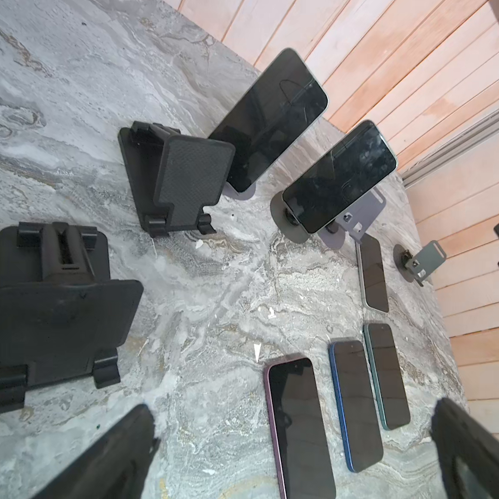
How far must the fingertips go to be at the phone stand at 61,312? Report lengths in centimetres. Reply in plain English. roughly 14.8 cm
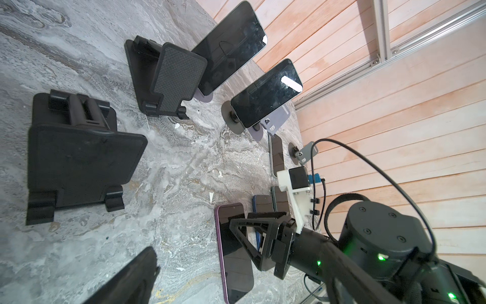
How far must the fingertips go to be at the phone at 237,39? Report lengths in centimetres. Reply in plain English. roughly 30.7 cm
